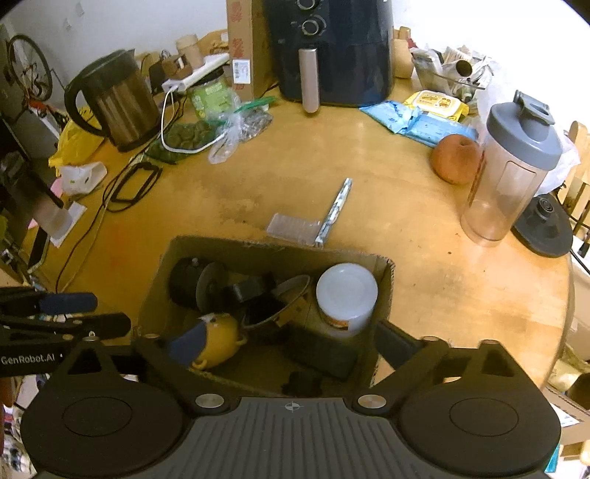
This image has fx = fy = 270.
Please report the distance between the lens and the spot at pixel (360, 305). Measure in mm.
Roughly 230 millimeters.
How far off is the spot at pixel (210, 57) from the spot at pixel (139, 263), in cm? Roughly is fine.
Just about 49 centimeters.
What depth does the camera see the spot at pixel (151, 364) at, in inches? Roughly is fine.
Roughly 3 inches.
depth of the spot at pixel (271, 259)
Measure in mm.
Roughly 285 millimeters.
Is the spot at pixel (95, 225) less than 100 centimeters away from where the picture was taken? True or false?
True.
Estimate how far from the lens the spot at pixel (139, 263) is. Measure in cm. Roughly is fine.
That's 38 centimeters.
